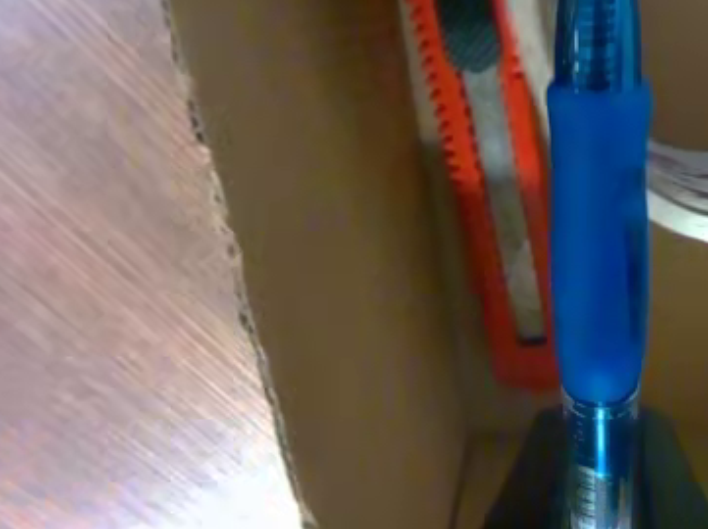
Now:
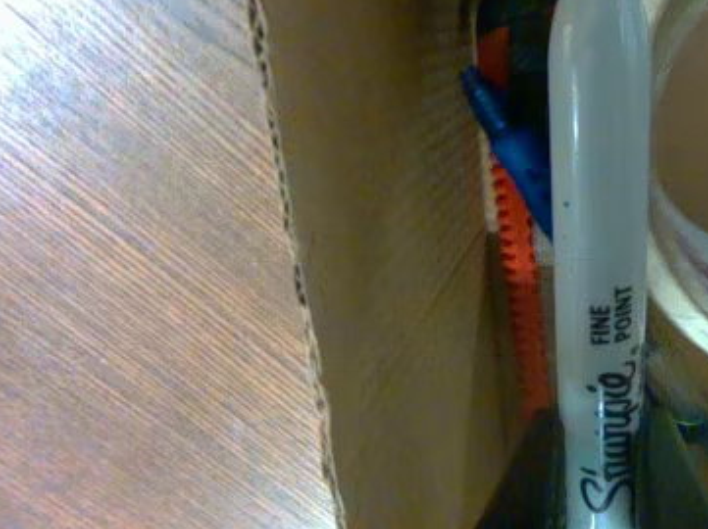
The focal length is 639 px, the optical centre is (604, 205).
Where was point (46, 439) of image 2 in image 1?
out of view
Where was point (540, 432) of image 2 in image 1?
on the gripper
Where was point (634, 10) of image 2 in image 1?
moved
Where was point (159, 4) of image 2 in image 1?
out of view
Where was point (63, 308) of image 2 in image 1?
out of view
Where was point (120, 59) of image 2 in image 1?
out of view
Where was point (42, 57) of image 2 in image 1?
out of view
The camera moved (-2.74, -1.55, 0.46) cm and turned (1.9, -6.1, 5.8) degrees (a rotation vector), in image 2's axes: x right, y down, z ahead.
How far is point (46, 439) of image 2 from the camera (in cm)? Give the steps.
Match in image 1: out of view, so can't triangulate
Estimated depth ≈ 20.0 cm
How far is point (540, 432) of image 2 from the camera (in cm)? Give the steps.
Match in image 1: it moves with the camera, so can't triangulate
Estimated depth ≈ 8.2 cm
